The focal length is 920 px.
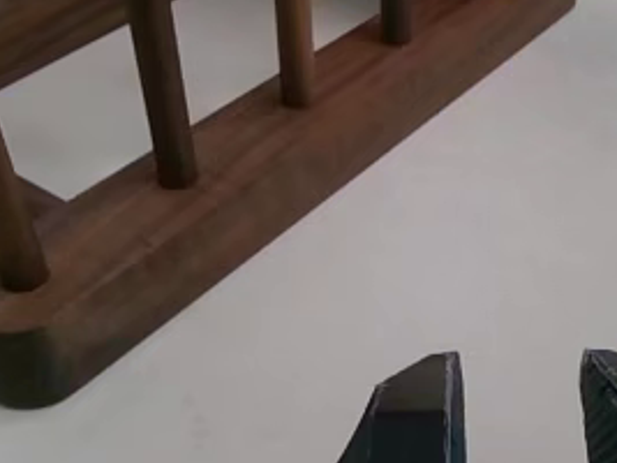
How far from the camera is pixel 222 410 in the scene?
17.7cm

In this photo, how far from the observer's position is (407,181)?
231 mm

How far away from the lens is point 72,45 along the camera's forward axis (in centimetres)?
28.0

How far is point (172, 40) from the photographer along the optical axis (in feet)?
0.60

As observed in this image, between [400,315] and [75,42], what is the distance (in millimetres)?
142

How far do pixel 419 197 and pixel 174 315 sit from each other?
0.222 ft

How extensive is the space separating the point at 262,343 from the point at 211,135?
5.2 cm

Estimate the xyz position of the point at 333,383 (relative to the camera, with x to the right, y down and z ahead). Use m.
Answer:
(0.005, 0.030, 0.181)

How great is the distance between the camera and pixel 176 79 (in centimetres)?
18.7

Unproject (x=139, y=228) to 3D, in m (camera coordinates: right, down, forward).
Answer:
(-0.033, 0.000, 0.191)

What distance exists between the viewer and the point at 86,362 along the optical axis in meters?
0.18

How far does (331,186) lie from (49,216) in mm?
66

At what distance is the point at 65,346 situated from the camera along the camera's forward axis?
17.6cm

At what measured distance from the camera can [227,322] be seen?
195 mm

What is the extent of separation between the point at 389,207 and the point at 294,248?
27 millimetres

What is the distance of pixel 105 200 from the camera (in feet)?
0.65

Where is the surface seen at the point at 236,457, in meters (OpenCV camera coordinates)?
(-0.013, 0.042, 0.168)

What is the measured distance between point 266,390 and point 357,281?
0.117 feet
